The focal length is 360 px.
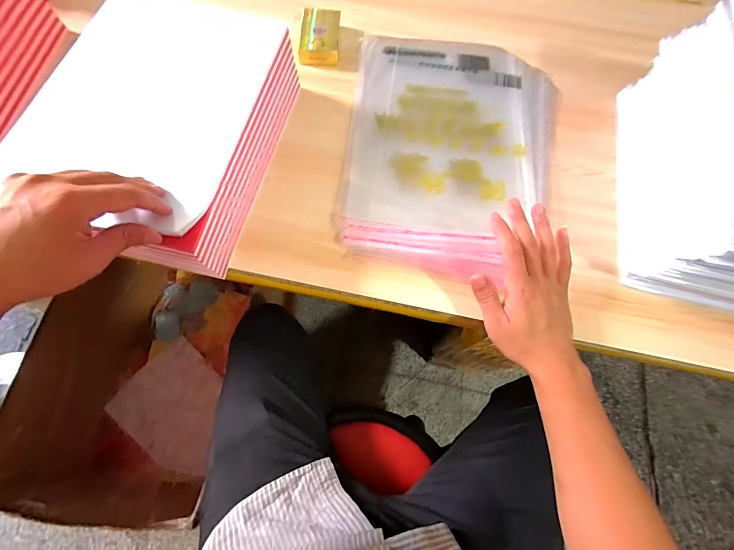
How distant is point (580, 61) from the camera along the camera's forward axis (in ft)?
1.807

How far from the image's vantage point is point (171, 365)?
0.992m

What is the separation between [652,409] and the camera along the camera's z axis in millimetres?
1169

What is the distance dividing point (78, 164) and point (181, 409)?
78.0cm

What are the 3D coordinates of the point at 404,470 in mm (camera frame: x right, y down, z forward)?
(60, 318, 591)

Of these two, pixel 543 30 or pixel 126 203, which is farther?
pixel 543 30

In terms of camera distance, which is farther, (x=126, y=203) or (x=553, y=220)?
(x=553, y=220)

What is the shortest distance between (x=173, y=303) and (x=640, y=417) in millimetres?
1462

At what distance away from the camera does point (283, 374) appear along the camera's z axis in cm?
56.3

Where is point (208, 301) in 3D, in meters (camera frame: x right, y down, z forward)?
(-0.461, 0.077, 1.061)

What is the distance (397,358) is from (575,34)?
2.945ft

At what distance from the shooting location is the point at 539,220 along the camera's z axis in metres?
0.385

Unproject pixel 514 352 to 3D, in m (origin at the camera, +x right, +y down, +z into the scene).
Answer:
(0.147, 0.077, 0.362)

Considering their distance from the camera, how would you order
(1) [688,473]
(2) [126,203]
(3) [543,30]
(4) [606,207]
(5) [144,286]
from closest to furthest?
(2) [126,203], (4) [606,207], (3) [543,30], (5) [144,286], (1) [688,473]

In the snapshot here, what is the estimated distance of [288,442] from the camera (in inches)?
19.42

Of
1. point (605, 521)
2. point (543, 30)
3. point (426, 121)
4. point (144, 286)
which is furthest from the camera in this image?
point (144, 286)

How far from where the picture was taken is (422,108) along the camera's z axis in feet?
1.645

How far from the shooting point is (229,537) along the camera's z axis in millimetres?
419

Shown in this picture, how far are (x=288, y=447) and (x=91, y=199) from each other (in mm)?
380

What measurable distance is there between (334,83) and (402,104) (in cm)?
10.3

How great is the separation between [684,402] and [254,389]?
138.4 centimetres

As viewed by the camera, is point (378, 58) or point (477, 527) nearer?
point (477, 527)

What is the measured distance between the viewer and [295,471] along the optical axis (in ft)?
1.572
